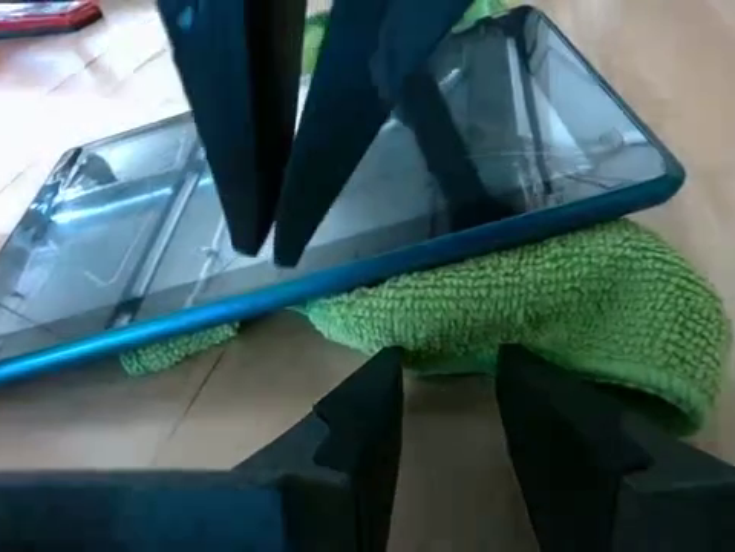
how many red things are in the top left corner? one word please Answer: one
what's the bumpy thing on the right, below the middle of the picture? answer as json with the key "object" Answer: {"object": "green cloth"}
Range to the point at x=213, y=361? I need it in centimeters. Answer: about 13.9 centimetres
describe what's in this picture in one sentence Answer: dark gripper fingers are near a shiny, blue-edged phone or tablet resting on a green textured cloth, on a light wood-look surface with something red in the corner.
